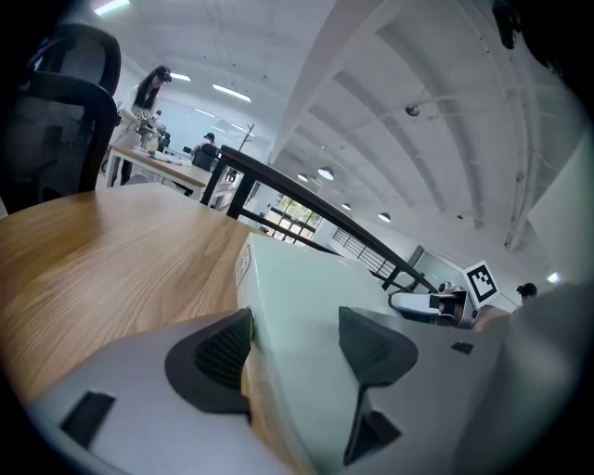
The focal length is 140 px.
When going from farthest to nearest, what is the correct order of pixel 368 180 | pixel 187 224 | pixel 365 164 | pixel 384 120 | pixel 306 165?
pixel 306 165 → pixel 368 180 → pixel 365 164 → pixel 384 120 → pixel 187 224

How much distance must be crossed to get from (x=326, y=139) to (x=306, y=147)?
1172 millimetres

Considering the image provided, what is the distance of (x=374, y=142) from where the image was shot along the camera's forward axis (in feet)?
10.370

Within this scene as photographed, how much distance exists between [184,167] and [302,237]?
1273 mm

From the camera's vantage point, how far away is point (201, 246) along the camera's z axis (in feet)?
0.923

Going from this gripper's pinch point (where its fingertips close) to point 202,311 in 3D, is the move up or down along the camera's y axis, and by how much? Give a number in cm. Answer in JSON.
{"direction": "down", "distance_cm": 4.6}

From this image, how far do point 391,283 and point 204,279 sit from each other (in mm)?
1482

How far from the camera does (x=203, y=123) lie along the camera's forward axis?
3376 millimetres

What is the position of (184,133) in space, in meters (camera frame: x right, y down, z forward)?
(-3.602, -3.423, 3.165)

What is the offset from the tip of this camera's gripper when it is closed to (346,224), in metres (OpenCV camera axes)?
(0.295, -0.136, 0.697)

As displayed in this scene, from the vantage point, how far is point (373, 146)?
3.323 metres

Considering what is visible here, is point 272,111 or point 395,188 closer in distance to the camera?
point 272,111

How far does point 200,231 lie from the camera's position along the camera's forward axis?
1.085ft

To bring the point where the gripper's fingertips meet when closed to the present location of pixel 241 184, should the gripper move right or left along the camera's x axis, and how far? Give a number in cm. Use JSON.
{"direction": "left", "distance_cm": 26.0}

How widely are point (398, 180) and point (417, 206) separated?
1.694 metres

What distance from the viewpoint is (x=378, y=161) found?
3.827m

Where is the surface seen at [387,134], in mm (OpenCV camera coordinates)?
(2292, -2604, 2667)

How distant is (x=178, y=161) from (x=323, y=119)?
400.5 centimetres

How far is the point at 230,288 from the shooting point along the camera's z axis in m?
0.227

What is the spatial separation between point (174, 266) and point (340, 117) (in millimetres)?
4492

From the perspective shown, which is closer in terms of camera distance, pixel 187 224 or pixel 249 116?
pixel 187 224

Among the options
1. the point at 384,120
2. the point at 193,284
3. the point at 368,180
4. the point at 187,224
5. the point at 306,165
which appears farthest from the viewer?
the point at 306,165

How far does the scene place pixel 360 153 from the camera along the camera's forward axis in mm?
3929

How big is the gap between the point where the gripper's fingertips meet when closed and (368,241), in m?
0.932

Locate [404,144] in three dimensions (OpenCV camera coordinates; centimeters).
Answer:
(273.1, -238.9, 261.7)

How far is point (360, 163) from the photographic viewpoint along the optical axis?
4404mm
